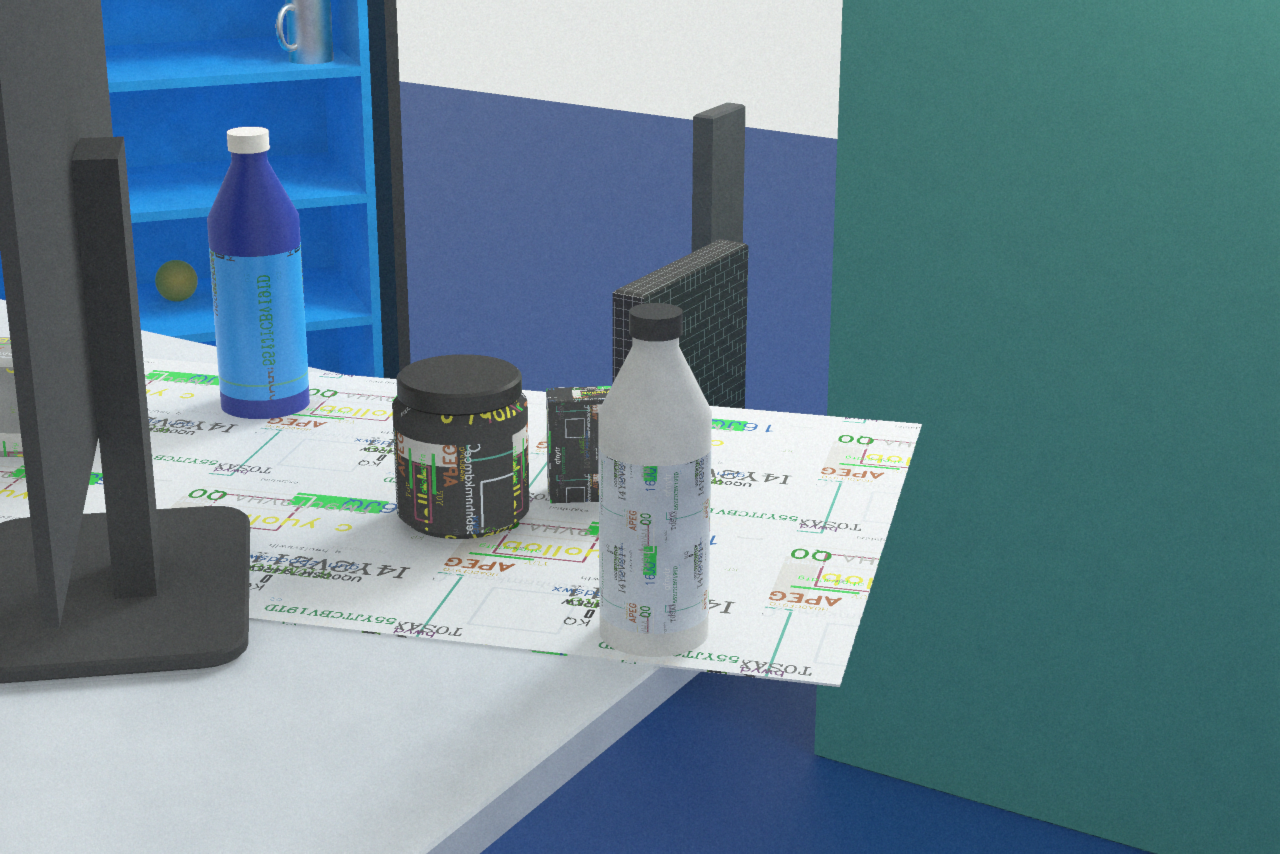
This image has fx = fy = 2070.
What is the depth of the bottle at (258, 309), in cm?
155.2
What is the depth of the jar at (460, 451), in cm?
139.5
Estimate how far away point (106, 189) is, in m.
1.163
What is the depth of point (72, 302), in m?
1.131
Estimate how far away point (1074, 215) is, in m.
2.372
